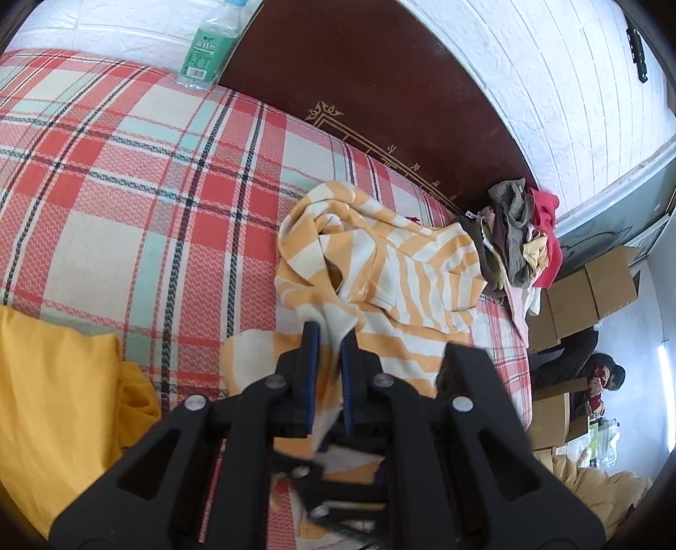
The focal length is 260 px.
camera range to point [249, 134] (inches) ... 11
the dark headboard located at [380, 85] depth estimate (inches) ... 12
front-most of point [238, 321], the orange-and-white striped garment located at [405, 271] ... point [238, 321]
